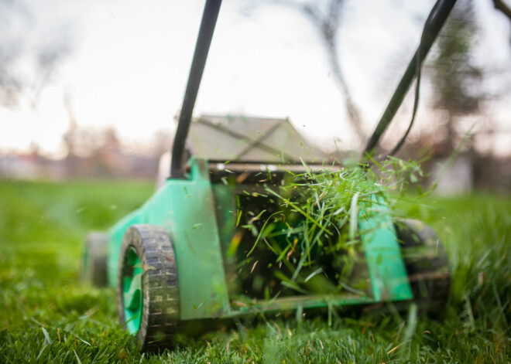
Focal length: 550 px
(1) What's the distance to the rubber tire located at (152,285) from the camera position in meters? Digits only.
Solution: 0.739
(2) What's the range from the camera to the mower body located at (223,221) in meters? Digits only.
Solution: 0.846
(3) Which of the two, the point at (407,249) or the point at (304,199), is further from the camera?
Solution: point at (407,249)
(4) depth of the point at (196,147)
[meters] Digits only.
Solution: 0.969
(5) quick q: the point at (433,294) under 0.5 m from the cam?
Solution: No
